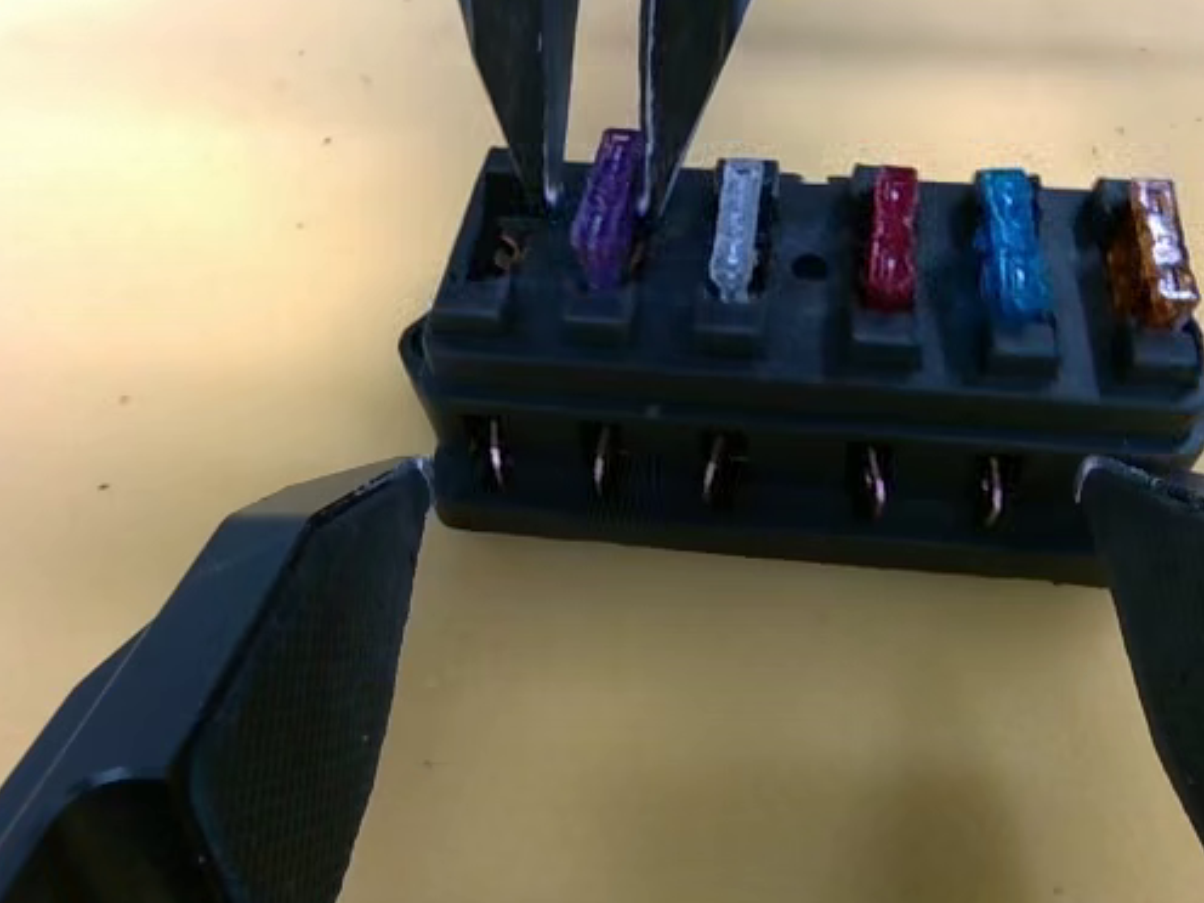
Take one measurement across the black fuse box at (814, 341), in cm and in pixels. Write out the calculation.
Actual size ≈ 4.8 cm
Endpoints: (802, 557), (824, 184)
Size in the image = √((824 - 802)² + (557 - 184)²) = 374 px
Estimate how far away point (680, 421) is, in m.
0.113
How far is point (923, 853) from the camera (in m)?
0.103
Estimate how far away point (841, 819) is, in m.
0.106
